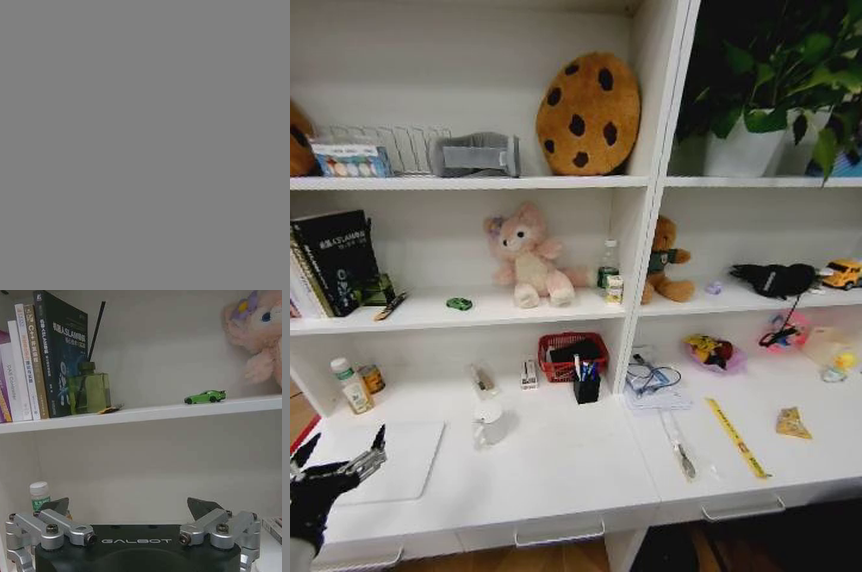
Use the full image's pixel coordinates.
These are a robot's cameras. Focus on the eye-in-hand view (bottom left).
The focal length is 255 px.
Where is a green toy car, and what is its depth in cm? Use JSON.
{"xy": [205, 397], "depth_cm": 50.5}
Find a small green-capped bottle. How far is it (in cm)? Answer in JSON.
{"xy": [40, 493], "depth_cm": 55.4}
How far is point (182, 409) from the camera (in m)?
0.454
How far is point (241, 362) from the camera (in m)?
0.637
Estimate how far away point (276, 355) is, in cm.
55.2
